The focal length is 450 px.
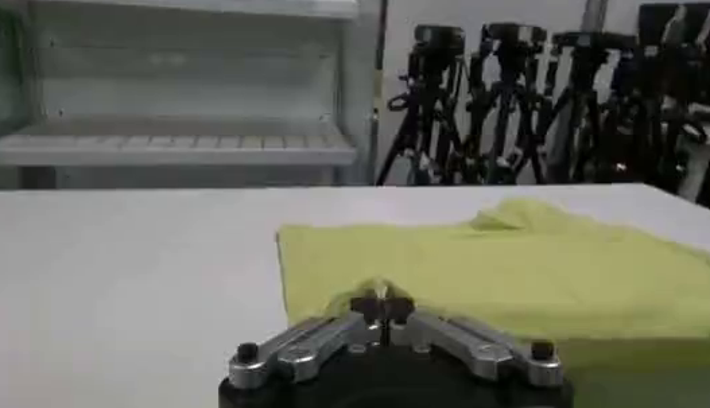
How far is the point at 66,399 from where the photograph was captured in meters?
0.296

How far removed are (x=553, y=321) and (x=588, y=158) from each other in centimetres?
123.1

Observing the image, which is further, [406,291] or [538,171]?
[538,171]

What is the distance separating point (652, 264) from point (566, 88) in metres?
1.098

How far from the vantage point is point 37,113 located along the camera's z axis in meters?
1.294

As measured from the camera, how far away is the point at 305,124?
54.84 inches

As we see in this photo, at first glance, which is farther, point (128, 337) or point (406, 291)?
point (406, 291)

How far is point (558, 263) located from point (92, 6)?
4.543ft

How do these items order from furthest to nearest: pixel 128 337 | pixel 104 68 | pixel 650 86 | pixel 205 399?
pixel 650 86 > pixel 104 68 > pixel 128 337 > pixel 205 399

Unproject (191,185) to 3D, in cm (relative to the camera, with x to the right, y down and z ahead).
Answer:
(-52.8, -6.1, 143.8)

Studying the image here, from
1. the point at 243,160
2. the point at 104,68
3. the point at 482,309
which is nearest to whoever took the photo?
the point at 482,309

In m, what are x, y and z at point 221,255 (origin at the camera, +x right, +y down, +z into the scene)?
(-0.147, 0.056, 0.493)

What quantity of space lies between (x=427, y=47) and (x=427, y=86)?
11.0 centimetres

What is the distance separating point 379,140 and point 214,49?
0.628 metres

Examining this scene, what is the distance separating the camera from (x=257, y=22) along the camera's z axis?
1356mm

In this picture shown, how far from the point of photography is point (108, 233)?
1.716 feet

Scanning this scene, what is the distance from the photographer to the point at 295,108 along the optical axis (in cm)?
146.6

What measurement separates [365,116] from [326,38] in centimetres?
46.2

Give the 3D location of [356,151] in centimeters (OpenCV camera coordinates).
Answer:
(0.3, -13.5, 113.8)

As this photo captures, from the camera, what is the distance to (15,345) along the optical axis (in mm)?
340

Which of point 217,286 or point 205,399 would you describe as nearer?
point 205,399

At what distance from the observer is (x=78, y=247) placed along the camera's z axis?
48.8 centimetres

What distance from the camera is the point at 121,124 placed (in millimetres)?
1266
